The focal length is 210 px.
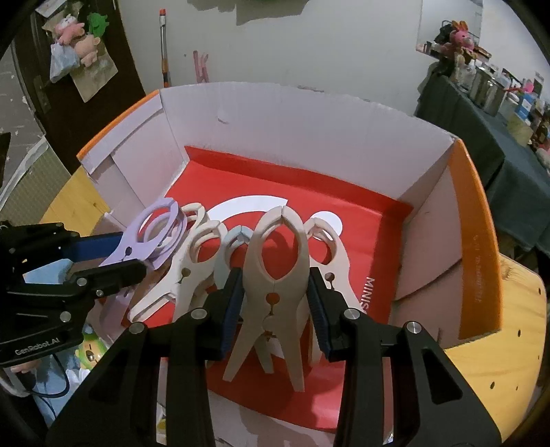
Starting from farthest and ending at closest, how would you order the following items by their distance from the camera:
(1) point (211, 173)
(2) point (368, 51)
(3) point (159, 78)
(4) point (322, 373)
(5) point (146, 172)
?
(3) point (159, 78) > (2) point (368, 51) > (1) point (211, 173) > (5) point (146, 172) > (4) point (322, 373)

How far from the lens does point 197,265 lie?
145 mm

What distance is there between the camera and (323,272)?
140mm

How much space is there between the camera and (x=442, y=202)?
0.362ft

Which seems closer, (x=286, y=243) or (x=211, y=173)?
(x=286, y=243)

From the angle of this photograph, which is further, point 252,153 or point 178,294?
point 252,153

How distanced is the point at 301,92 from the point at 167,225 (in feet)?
0.441

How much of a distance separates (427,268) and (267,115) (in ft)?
0.528

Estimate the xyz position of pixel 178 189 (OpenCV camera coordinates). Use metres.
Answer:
(-0.103, -0.035, 0.216)

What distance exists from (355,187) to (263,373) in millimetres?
163

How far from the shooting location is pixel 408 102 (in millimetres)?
686

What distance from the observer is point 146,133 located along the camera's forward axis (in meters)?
0.169

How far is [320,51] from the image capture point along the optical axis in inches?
26.33

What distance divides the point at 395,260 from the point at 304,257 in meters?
0.101

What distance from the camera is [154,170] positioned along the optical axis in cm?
19.6

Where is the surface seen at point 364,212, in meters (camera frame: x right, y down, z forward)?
(0.084, -0.009, 0.183)

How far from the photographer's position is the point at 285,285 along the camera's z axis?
107mm

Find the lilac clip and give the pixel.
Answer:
[155, 237]

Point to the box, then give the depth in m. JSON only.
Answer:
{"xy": [309, 113], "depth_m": 0.139}

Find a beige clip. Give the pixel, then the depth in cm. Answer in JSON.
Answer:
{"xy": [280, 248], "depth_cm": 17.2}
